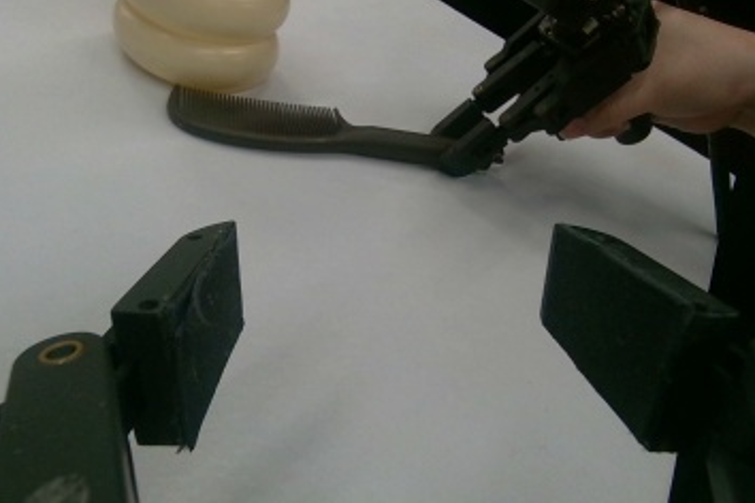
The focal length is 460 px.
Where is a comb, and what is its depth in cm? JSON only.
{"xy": [233, 120], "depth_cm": 27.0}
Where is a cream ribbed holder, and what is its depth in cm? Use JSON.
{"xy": [197, 37], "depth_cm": 26.2}
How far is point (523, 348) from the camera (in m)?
0.227
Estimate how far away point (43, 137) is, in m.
0.223
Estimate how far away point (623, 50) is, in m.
0.246
